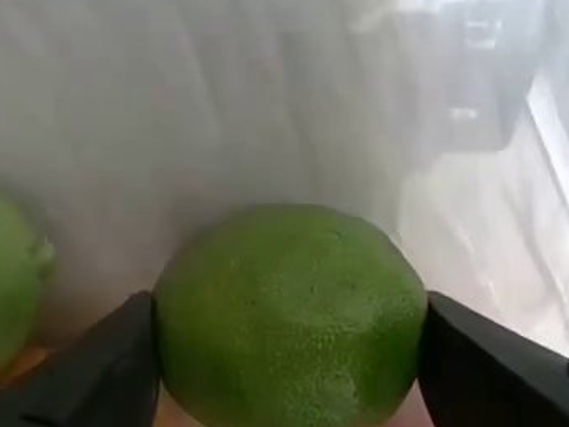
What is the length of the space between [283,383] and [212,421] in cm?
1.6

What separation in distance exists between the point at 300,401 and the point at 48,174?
0.075 m

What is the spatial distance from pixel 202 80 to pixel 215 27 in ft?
0.035

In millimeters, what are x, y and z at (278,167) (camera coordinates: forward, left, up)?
(120, 2, 10)

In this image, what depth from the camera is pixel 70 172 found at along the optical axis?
11.7 centimetres

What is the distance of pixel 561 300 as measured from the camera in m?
0.140

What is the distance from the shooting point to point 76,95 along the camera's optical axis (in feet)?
0.358

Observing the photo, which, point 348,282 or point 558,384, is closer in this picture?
point 558,384

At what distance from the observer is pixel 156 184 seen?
0.120 m

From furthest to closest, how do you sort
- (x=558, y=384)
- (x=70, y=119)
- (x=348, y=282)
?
(x=70, y=119)
(x=348, y=282)
(x=558, y=384)

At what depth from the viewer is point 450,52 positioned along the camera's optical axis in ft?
0.362

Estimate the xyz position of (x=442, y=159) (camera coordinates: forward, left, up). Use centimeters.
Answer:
(12.1, -3.4, 1.2)

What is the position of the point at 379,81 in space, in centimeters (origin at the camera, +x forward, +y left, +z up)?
(11.2, -1.9, 2.7)

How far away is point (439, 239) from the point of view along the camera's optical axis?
0.428ft

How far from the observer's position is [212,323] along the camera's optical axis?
0.088 m

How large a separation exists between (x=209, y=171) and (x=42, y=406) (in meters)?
0.068

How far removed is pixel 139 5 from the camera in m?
0.102

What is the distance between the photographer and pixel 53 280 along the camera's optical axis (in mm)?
130

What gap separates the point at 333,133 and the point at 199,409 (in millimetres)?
62

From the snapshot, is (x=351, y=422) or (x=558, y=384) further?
(x=351, y=422)

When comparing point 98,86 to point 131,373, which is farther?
point 98,86

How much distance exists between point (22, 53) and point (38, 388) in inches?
2.81

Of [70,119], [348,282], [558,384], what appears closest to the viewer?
[558,384]
